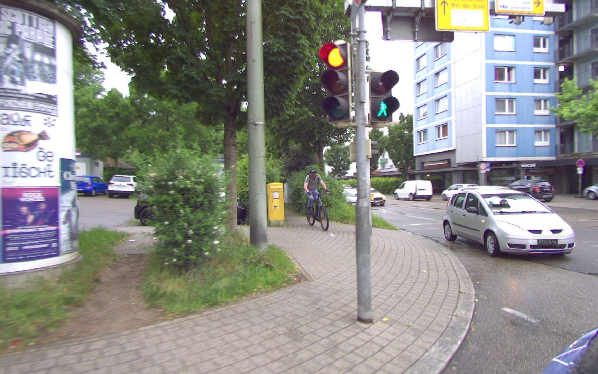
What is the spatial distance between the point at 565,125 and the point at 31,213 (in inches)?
1586

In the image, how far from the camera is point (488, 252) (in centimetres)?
861

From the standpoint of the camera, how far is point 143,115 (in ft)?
100

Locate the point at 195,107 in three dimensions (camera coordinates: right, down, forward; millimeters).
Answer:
(-2420, -1788, 7965)

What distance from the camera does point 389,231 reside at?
11555 mm

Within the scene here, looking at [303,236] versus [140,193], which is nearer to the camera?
[140,193]

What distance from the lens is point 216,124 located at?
8.81 metres

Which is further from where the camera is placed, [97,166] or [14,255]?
[97,166]

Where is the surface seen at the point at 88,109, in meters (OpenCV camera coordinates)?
(-17.10, -6.09, 27.40)

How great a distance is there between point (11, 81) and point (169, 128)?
2480 cm

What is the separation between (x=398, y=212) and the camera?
19692mm

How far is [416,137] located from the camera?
4142cm

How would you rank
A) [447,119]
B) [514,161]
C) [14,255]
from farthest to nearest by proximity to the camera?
[447,119] → [514,161] → [14,255]

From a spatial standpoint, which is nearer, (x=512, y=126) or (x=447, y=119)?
(x=512, y=126)

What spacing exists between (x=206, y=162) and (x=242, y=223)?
8383 millimetres

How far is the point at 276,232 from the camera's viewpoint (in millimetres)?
9737

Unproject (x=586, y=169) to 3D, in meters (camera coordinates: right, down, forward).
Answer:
(22.83, -1.32, 28.07)

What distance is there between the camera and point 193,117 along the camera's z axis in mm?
7971

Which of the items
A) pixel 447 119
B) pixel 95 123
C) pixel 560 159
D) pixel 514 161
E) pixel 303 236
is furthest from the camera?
pixel 447 119

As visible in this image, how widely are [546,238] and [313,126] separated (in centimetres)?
1024

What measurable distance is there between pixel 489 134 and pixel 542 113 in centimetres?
571

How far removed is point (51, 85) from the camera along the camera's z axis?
421 centimetres

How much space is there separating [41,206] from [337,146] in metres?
11.8
